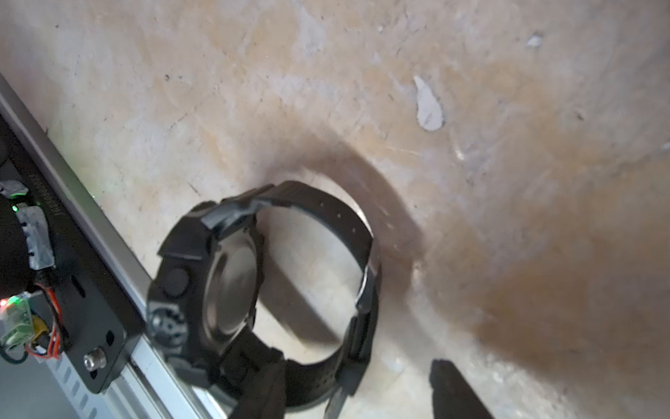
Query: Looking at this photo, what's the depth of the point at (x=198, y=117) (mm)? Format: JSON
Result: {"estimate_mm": 149}
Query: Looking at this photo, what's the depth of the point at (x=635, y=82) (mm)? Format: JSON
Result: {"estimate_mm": 78}
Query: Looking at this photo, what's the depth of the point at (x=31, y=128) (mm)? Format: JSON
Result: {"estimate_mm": 214}
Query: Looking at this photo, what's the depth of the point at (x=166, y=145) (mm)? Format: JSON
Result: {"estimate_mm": 161}
